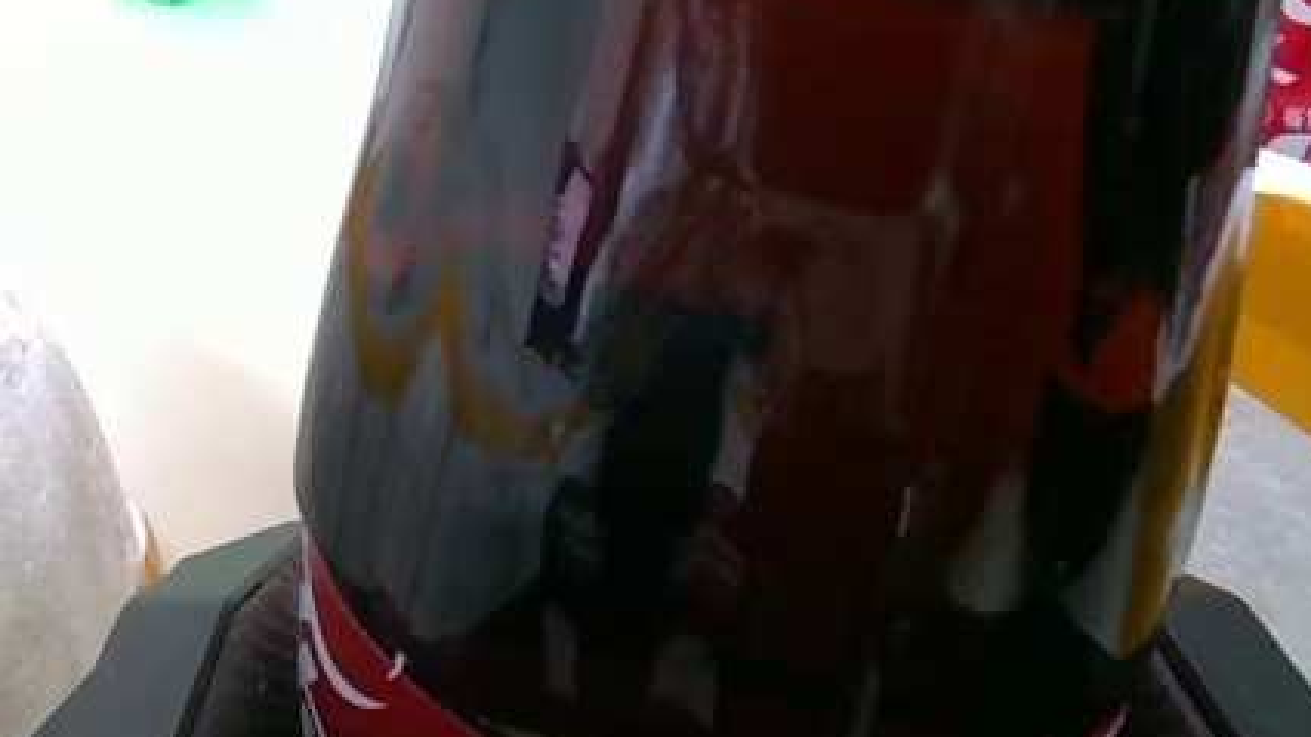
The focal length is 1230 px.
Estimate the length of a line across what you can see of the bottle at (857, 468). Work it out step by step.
Real size ≈ 4.8 cm
Opposite edges: (310, 386), (1191, 518)
Size in pixels = √((1191 − 310)² + (518 − 386)²) = 891 px
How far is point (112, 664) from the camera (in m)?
0.072
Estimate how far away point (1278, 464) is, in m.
0.112
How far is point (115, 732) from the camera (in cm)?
6.7
